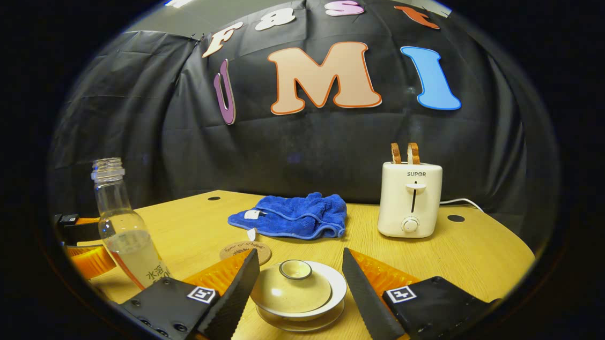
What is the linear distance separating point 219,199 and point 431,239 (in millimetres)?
756

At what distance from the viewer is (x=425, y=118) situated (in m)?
0.442

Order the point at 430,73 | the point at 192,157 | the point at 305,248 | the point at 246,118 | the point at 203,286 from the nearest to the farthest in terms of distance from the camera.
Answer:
the point at 203,286, the point at 305,248, the point at 430,73, the point at 246,118, the point at 192,157

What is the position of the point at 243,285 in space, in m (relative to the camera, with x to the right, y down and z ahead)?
(-0.040, 0.088, 0.087)

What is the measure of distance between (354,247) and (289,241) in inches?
5.35

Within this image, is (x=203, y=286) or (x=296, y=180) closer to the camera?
(x=203, y=286)

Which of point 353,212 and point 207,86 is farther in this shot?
point 207,86

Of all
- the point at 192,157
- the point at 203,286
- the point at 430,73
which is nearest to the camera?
the point at 203,286

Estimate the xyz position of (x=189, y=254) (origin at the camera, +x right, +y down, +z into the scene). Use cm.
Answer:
(-22.5, 18.5, 24.9)

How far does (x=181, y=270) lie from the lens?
19.1 centimetres

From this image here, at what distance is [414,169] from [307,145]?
1.298 ft

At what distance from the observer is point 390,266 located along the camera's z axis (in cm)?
9.8

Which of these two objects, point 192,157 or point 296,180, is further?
point 192,157

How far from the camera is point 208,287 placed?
2.66 inches

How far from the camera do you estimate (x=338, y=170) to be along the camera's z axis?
592 millimetres

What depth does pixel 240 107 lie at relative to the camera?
2.179 ft

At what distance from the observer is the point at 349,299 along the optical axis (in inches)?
6.15

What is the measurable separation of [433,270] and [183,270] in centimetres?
41.6

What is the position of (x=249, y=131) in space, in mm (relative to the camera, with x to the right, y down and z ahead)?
(-219, -179, 672)

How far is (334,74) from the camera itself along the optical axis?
52.5cm

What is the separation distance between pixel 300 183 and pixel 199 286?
1.937 ft

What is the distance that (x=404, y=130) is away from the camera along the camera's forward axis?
483 millimetres

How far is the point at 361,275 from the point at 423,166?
0.918ft
